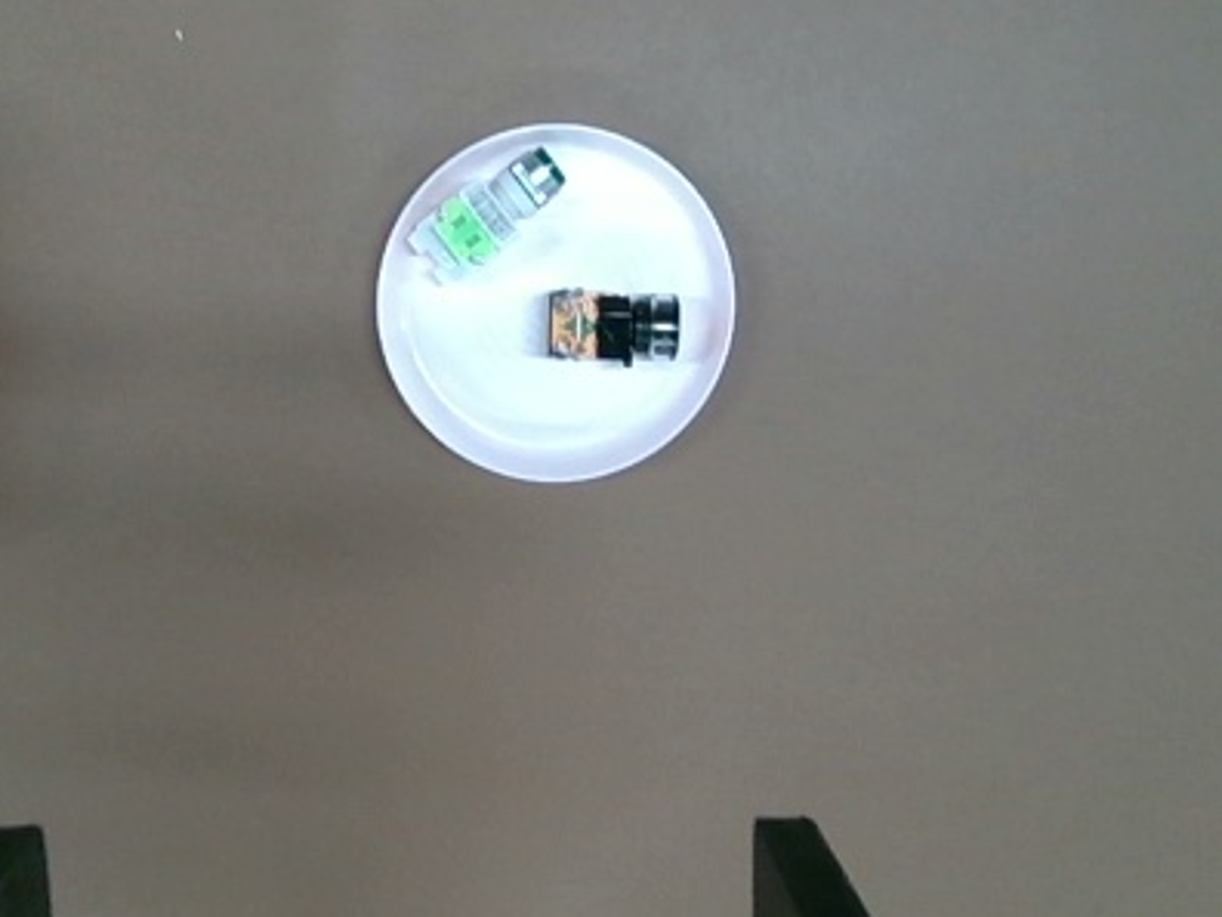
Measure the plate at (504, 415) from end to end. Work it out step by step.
True span ~ 18.5 cm
Edges: (556, 125), (556, 483)
Apparent span = 483 - 125 = 358 px
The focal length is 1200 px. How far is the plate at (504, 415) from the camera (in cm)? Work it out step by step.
Distance = focal length * true span / apparent span = 1200 * 18.5 / 358 = 62.0 cm
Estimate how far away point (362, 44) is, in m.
0.62
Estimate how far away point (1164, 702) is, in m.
0.66
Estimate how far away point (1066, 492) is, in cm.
63.9
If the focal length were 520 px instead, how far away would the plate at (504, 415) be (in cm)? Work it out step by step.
Distance = focal length * true span / apparent span = 520 * 18.5 / 358 = 26.9 cm
